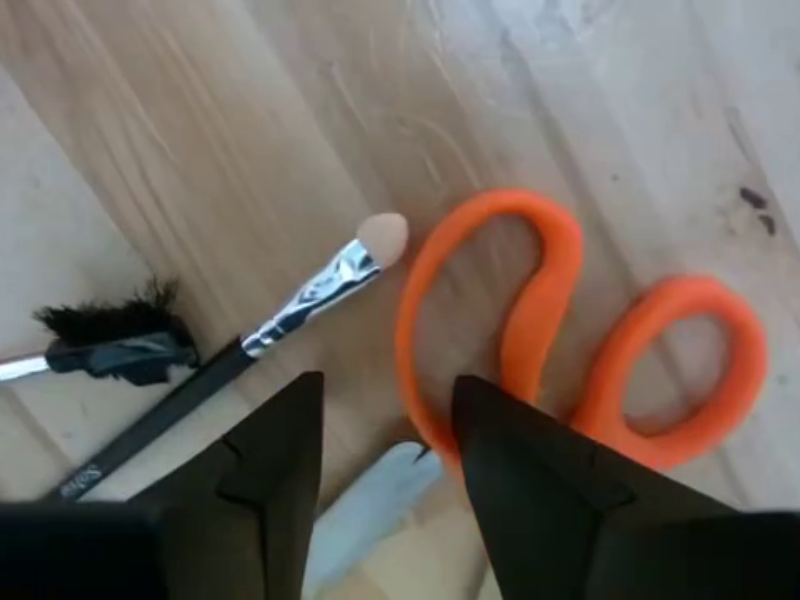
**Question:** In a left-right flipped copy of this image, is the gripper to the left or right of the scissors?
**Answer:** right

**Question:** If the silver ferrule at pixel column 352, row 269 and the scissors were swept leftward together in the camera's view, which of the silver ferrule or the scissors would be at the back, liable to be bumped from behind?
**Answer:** the scissors

